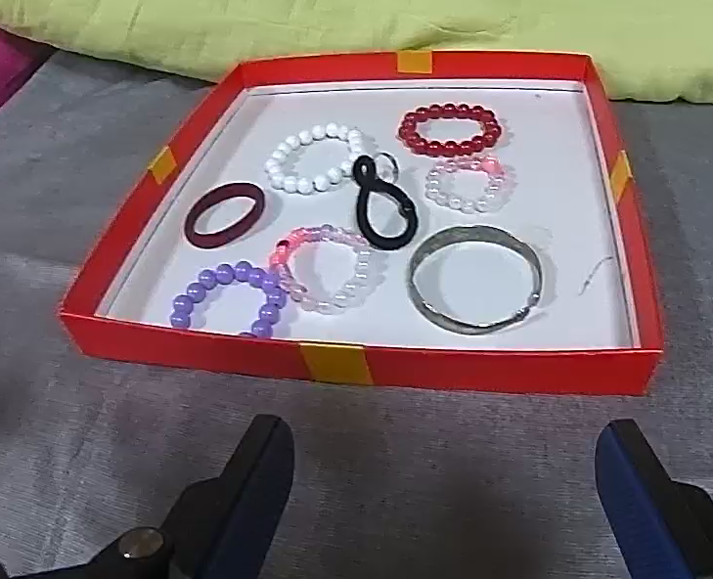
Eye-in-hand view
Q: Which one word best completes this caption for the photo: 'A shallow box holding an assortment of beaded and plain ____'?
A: Bracelets
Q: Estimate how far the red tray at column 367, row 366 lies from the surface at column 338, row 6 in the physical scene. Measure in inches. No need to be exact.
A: 12 inches.
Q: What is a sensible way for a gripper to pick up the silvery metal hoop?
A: Pinch its rim gently
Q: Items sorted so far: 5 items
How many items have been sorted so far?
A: So far, 5 items have been sorted.
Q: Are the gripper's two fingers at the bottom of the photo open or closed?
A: Open, spread apart
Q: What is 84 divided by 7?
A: 84 divided by 7 is 12.
